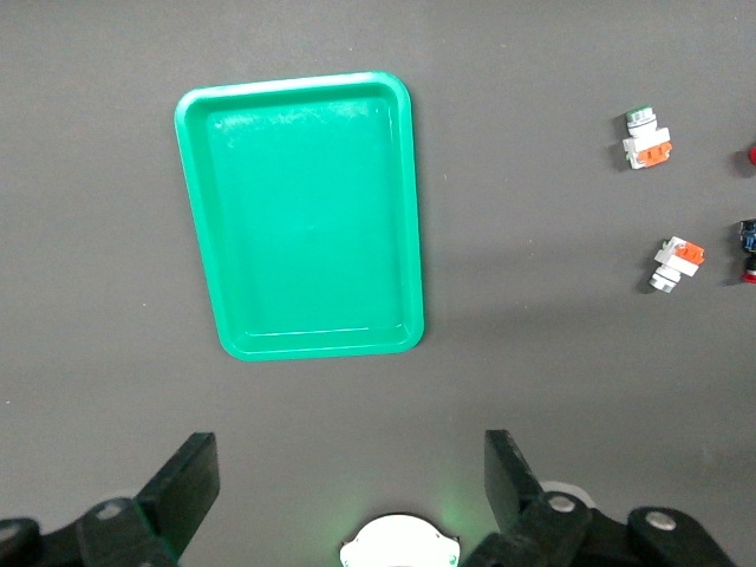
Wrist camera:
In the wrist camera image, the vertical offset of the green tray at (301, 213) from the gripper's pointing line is five inches up.
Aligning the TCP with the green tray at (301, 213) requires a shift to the left.
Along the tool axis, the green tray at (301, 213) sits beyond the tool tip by sixteen inches.
